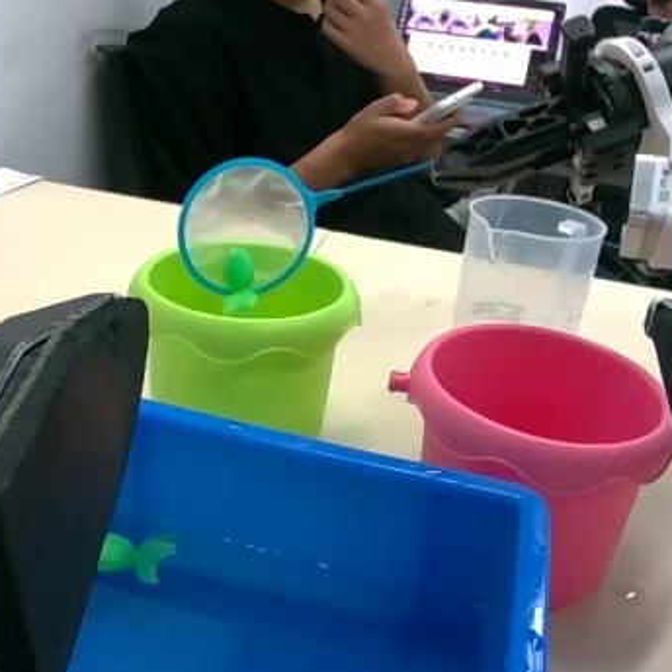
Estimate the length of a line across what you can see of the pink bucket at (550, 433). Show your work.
True size ≈ 10.2 cm
Opposite edges: (459, 331), (627, 519)
Size in the image = sqrt((627 - 459)^2 + (519 - 331)^2) = 252 px
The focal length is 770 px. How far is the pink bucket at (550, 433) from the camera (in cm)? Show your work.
Distance = focal length * true size / size in the image = 770 * 10.2 / 252 = 31.2 cm
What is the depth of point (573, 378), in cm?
33.5
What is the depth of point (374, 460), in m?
0.262
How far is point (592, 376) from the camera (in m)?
0.329
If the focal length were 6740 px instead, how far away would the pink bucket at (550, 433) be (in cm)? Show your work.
Distance = focal length * true size / size in the image = 6740 * 10.2 / 252 = 272.8 cm
